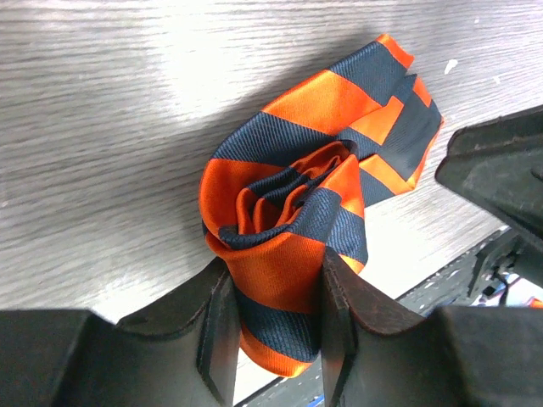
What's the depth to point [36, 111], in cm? roughly 10.1 cm
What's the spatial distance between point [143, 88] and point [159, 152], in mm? roughly 22 mm
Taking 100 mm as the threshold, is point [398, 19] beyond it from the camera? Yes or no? yes
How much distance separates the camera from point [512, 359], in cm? roughly 3.1 cm
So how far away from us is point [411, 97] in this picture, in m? roughly 0.181 m
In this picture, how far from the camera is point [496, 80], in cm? roughly 24.1 cm
